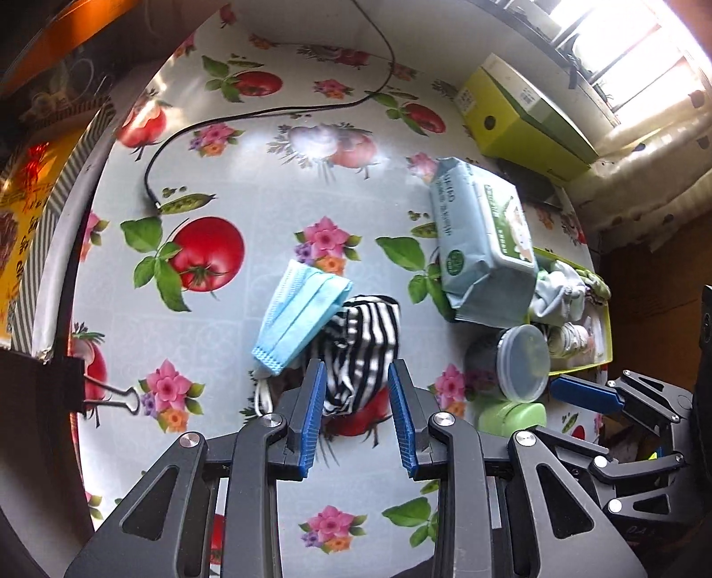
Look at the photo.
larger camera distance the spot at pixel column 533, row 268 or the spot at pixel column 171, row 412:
The spot at pixel column 533, row 268.
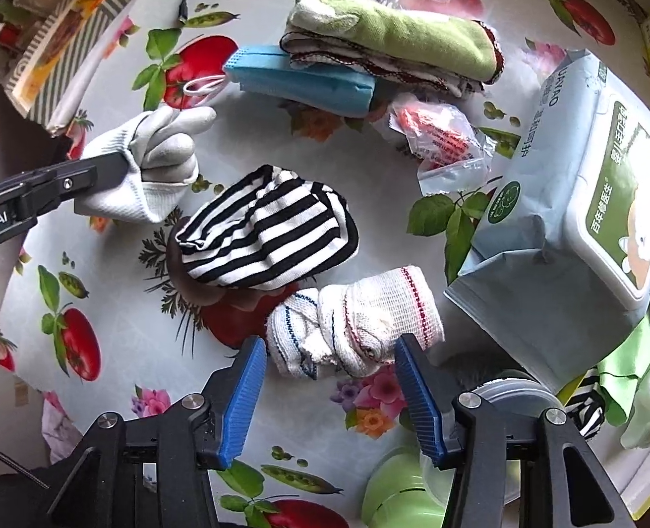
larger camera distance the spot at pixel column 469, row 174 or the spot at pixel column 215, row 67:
The spot at pixel column 215, row 67.
